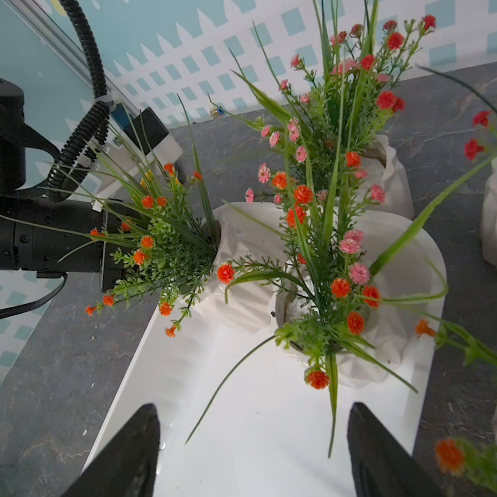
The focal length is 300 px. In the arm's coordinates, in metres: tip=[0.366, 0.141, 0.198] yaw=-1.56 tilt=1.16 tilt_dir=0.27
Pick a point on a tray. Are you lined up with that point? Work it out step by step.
Tray: pixel (254, 457)
Spot straight below the gripper: (381, 464)
Error right in the picture ≈ -0.110 m
Error up in the picture ≈ 0.008 m
Picture right, in the arm's axes = (cos(yaw), sin(yaw)) = (cos(-1.56), sin(-1.56)) = (0.011, -1.000)
Picture up, in the arm's axes = (-sin(yaw), cos(yaw)) = (1.000, 0.011)
Move = error right × picture right + error up × picture up = -0.110 × (0.011, -1.000) + 0.008 × (1.000, 0.011) = (0.007, 0.110) m
New position = tip + move = (0.366, 0.141) + (0.007, 0.110) = (0.373, 0.251) m
Length of the move = √(0.007² + 0.110²) = 0.110 m
Lined up (within 0.02 m)? 0.110 ≥ 0.02, so no
